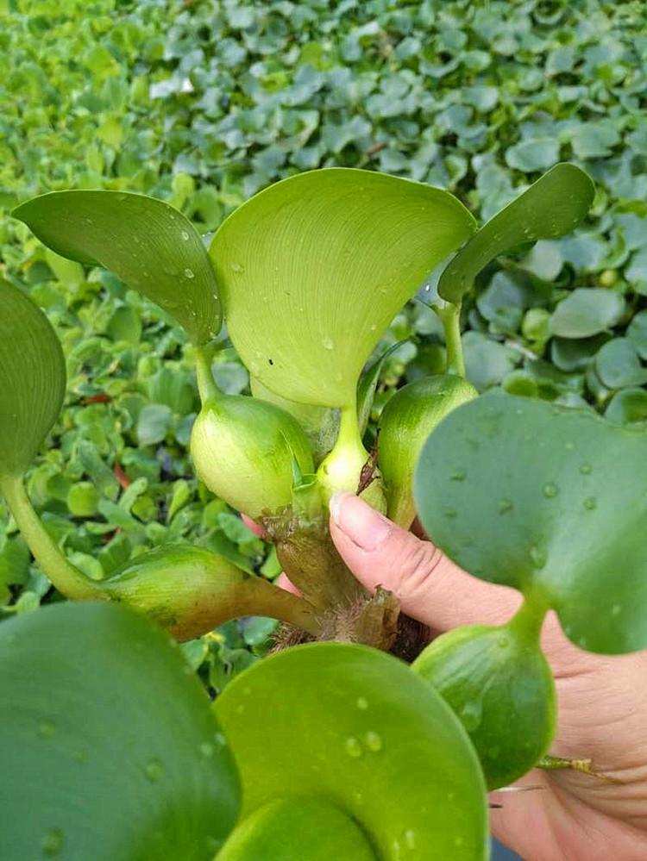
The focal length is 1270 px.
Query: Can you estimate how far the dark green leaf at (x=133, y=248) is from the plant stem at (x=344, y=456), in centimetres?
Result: 7.9 centimetres
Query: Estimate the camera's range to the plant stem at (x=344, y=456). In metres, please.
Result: 0.346 metres
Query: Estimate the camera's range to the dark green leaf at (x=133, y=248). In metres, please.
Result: 0.327 metres
